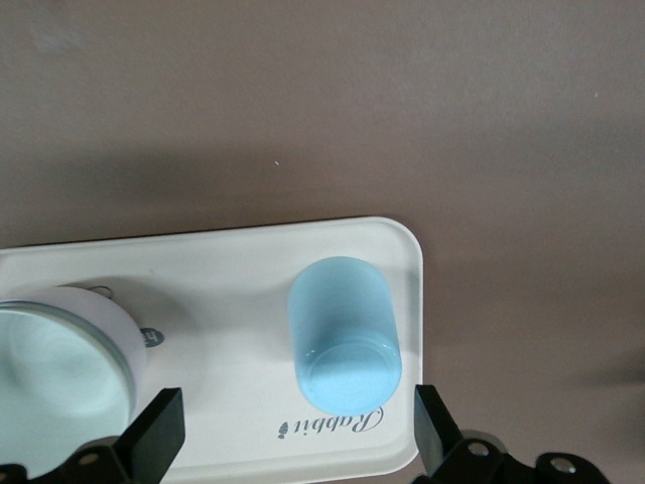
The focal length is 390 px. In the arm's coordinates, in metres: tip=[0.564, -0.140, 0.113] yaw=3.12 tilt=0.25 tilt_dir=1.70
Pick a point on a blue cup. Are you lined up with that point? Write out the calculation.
Blue cup: at (341, 313)
Going straight down, the gripper lands at: (302, 341)
Offset right in the picture: about 0.021 m
Offset up in the picture: about 0.009 m
Picture right, in the arm's axes = (cos(yaw), sin(yaw)) = (cos(3.12), sin(3.12)) = (-1.000, 0.022)
Picture up, in the arm's axes = (-sin(yaw), cos(yaw)) = (-0.022, -1.000)
Move = offset right * picture right + offset up * picture up = 0.021 * (-1.000, 0.022) + 0.009 * (-0.022, -1.000) = (-0.021, -0.009) m
Goal = tip + move = (0.564, -0.140) + (-0.021, -0.009) = (0.543, -0.149) m
Length of the move = sqrt((-0.021)^2 + (-0.009)^2) = 0.023 m
Lined up (within 0.02 m)? 0.023 >= 0.02, so no
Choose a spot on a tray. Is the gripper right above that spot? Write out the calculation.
Tray: at (205, 292)
Going straight down, the gripper lands at: (302, 341)
Offset right in the picture: about -0.071 m
Offset up in the picture: about -0.007 m, ignoring height (the point only appears above the landing spot because of the viewpoint)
Picture right, in the arm's axes = (cos(yaw), sin(yaw)) = (cos(3.12), sin(3.12)) = (-1.000, 0.022)
Picture up, in the arm's axes = (-sin(yaw), cos(yaw)) = (-0.022, -1.000)
Move = offset right * picture right + offset up * picture up = -0.071 * (-1.000, 0.022) + (-0.007) * (-0.022, -1.000) = (0.071, 0.005) m
Goal = tip + move = (0.564, -0.140) + (0.071, 0.005) = (0.635, -0.135) m
Length of the move = sqrt(0.071^2 + 0.005^2) = 0.071 m
Lined up (within 0.02 m)? 0.071 >= 0.02, so no
